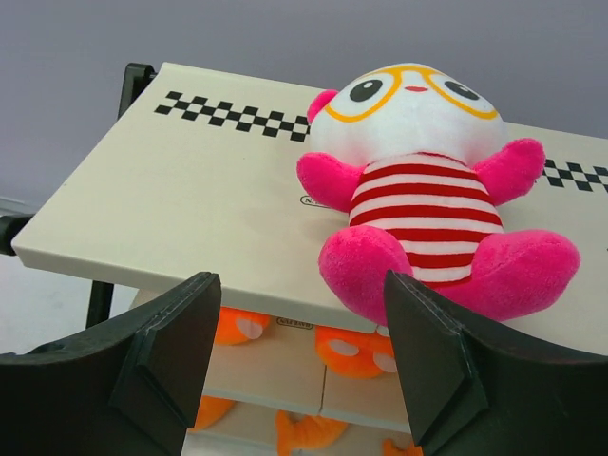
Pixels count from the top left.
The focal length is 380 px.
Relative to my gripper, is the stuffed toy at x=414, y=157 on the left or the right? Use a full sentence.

With respect to the fingers, the stuffed toy at x=414, y=157 is located on the right.

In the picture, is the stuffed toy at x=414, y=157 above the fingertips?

Yes.

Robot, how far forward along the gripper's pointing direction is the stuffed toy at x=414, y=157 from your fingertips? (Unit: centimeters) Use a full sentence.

Projected onto the approach axis, the distance from the fingertips to the stuffed toy at x=414, y=157 comes to 7.9 cm.

